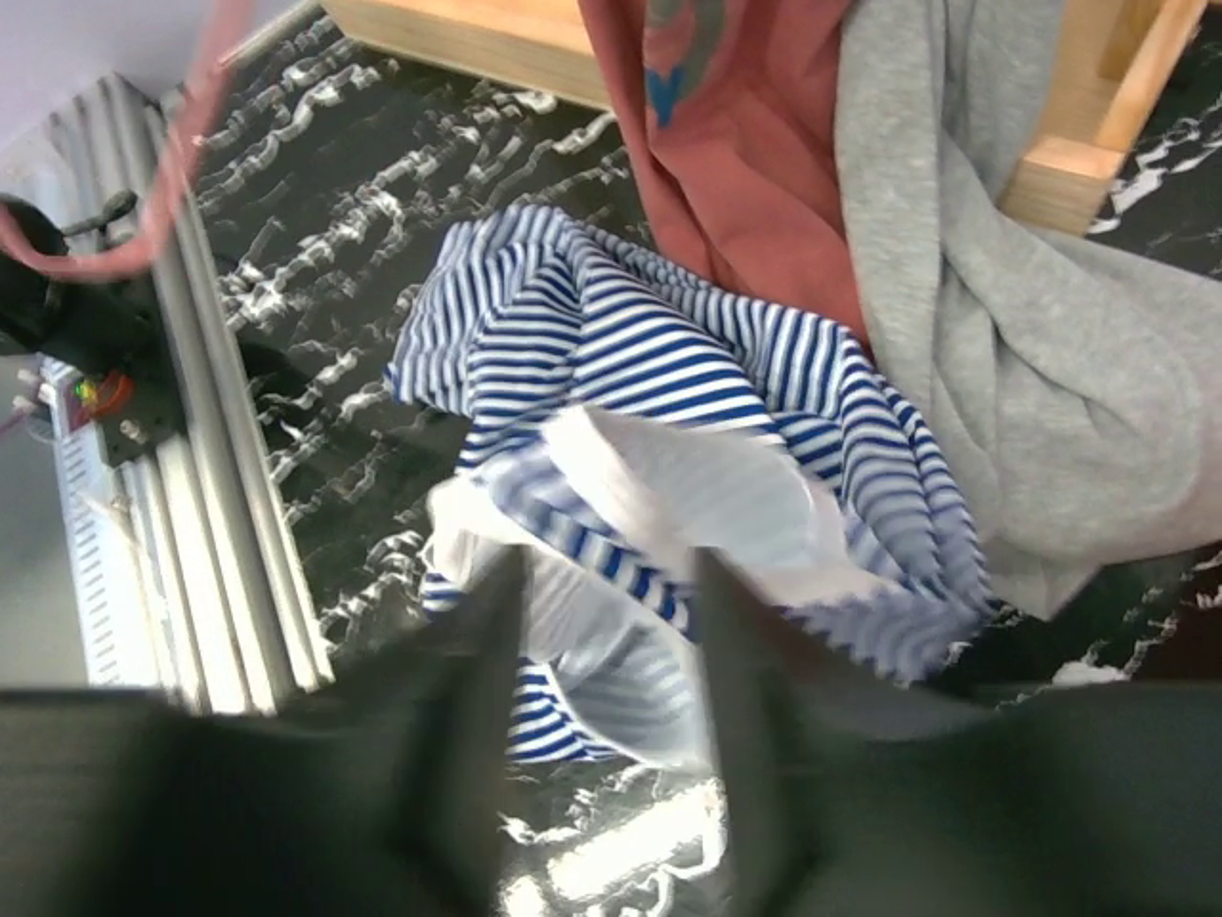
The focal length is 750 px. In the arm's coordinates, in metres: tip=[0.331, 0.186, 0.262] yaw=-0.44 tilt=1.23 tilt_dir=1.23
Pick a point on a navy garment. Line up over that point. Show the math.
Navy garment: at (545, 314)
Where the gripper would land: (756, 664)
Gap right in the image ≈ -0.097 m
Gap up in the image ≈ 0.187 m
Image right, in the arm's axes = (cos(yaw), sin(yaw)) = (cos(-0.44), sin(-0.44)) = (0.905, -0.426)
Image up, in the arm's axes = (-sin(yaw), cos(yaw)) = (0.426, 0.905)
Move = gap right * image right + gap up * image up = -0.097 * (0.905, -0.426) + 0.187 * (0.426, 0.905) = (-0.008, 0.211) m
Target = tip + move = (0.331, 0.186) + (-0.008, 0.211) = (0.323, 0.397) m
Distance to move = sqrt((-0.008)^2 + 0.211^2) = 0.211 m
Lined up before moving (within 0.02 m)? 0.211 >= 0.02, so no
